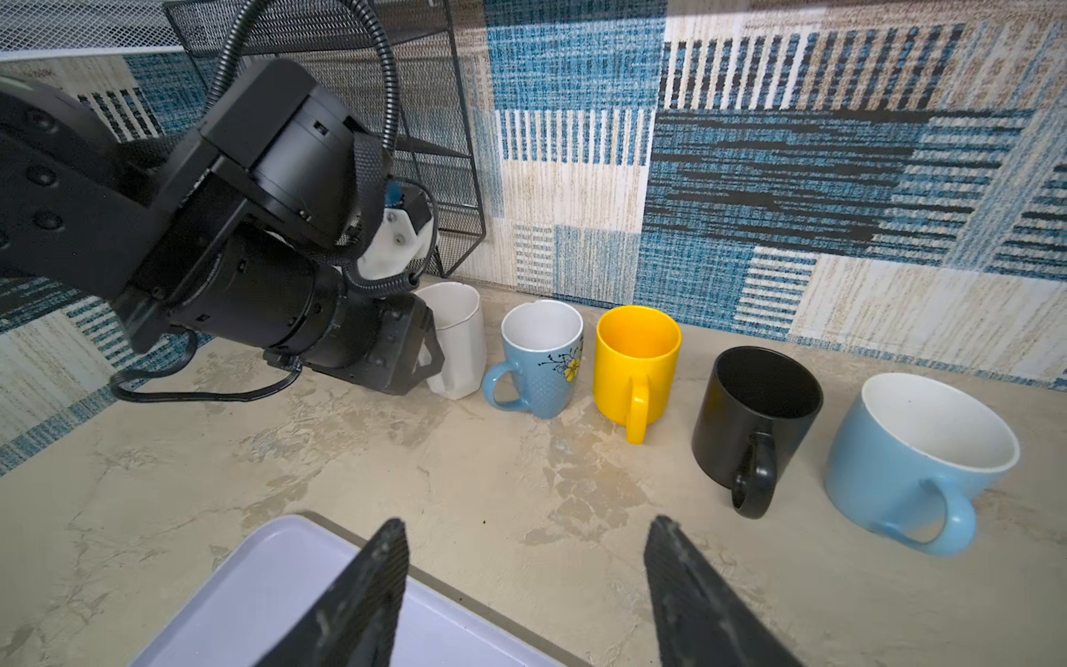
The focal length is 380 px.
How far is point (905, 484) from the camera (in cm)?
26.2
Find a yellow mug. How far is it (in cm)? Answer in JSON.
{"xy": [639, 334], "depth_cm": 40.9}
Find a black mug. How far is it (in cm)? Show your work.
Position in the image: (739, 404)
Endpoints: (717, 481), (783, 354)
Size in pixels = sqrt((783 - 717)**2 + (481 - 354)**2) = 143 px
True size ~ 12.2 cm
Depth = focal length * true size / size in pixels = 380 * 12.2 / 143 = 32.4 cm
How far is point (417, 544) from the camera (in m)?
0.329
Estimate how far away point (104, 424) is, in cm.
46.4
